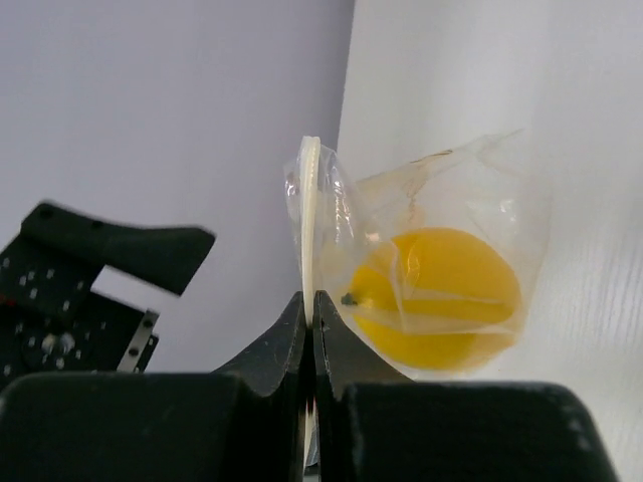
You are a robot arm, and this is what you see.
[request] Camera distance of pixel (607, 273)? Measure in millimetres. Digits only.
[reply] 264
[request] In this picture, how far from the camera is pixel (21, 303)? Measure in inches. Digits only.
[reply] 8.4
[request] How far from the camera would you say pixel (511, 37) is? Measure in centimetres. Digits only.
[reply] 36.0
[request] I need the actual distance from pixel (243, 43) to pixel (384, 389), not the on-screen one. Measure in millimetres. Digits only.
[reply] 784
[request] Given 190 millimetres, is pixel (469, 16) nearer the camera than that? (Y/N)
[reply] N
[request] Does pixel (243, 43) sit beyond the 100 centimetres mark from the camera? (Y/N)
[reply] N
